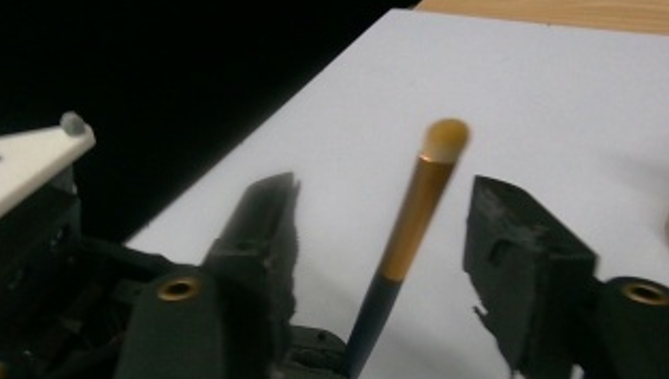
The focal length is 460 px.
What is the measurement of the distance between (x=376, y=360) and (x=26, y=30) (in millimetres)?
762

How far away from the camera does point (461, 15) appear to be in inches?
19.29

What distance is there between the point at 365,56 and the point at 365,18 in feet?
3.110

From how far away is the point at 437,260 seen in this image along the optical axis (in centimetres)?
30.4

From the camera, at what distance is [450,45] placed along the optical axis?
46.0 cm

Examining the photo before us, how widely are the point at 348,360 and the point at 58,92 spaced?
80.6cm

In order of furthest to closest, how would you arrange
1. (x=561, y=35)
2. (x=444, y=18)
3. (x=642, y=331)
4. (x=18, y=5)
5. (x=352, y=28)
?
(x=352, y=28) > (x=18, y=5) > (x=444, y=18) > (x=561, y=35) > (x=642, y=331)

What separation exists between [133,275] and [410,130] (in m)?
0.276

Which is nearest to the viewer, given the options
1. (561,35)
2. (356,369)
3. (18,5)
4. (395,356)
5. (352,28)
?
(356,369)

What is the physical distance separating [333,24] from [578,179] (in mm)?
1096

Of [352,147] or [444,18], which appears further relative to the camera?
[444,18]

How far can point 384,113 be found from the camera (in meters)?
0.429

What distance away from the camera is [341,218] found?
1.190 feet

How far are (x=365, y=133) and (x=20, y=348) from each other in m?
0.322

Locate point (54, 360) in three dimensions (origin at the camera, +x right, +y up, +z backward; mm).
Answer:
(-88, -54, -144)

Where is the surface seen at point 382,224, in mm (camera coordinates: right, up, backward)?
(36, -26, -342)

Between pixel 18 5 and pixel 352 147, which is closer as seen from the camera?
pixel 352 147

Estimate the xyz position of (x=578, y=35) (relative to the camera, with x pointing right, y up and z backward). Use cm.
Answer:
(21.1, 13.3, -39.7)

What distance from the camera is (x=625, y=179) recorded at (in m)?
0.290

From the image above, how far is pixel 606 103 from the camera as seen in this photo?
0.337 meters

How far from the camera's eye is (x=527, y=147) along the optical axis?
0.337 m

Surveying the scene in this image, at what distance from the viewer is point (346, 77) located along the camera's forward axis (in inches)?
19.49

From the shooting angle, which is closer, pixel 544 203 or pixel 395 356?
pixel 395 356
